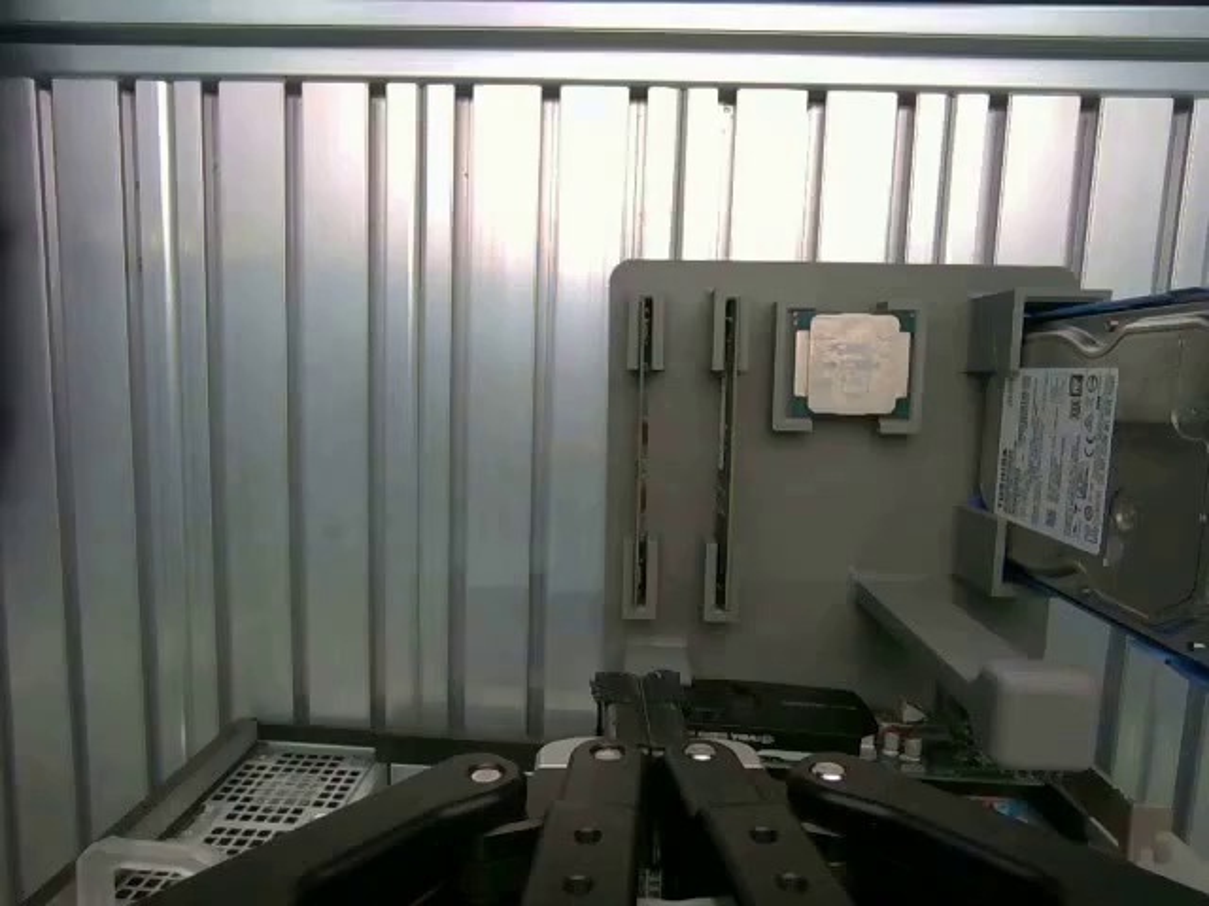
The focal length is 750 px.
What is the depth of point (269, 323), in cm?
35.5
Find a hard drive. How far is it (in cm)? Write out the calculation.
Position in the image: (1106, 470)
Opposite edges: (1094, 302), (1094, 608)
Size in the image = 608 - 302 = 306 px
True size ~ 10.7 cm
Depth = focal length * true size / size in the image = 750 * 10.7 / 306 = 26.2 cm
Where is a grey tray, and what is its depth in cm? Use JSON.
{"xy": [813, 567], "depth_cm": 34.3}
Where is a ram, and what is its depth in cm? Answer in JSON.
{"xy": [720, 455], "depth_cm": 33.4}
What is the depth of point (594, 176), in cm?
33.9
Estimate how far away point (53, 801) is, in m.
0.383
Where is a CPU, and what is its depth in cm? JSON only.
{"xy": [852, 359], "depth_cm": 32.0}
